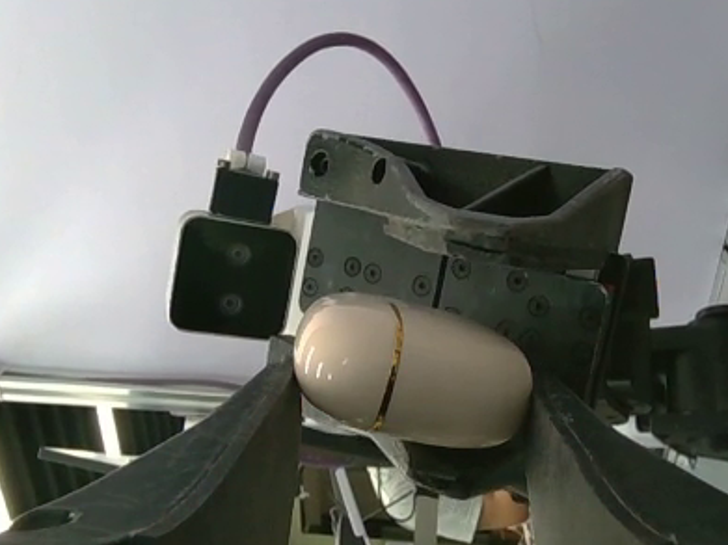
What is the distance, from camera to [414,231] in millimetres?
175

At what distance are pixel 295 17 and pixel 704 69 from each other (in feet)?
1.229

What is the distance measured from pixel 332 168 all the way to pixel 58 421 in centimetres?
307.3

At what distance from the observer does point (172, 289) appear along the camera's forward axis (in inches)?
10.22

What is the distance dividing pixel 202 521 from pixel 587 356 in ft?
0.445

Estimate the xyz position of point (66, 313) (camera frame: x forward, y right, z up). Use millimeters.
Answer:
(844, -332, -47)

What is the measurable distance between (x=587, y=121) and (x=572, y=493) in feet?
2.105

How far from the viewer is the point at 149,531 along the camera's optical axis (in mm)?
68

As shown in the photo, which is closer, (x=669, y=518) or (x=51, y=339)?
(x=669, y=518)

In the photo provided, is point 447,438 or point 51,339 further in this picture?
point 51,339

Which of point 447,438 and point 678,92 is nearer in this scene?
point 447,438

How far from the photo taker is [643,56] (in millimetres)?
648

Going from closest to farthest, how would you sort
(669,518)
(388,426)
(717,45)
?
1. (669,518)
2. (388,426)
3. (717,45)

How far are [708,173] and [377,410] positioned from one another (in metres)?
0.664

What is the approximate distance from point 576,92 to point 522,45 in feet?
0.220

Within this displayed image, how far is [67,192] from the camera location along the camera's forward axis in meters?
0.773

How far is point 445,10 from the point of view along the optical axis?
2.135ft

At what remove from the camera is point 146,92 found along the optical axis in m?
0.714

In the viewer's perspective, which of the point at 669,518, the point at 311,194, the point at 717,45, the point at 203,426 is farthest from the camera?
the point at 717,45

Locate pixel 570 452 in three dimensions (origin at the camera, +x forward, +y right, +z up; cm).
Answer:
(9.4, 2.7, -2.4)

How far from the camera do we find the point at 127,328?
0.844m

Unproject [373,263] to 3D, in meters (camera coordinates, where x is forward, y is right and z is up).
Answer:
(0.224, 0.003, 0.003)

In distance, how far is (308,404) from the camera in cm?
14.2
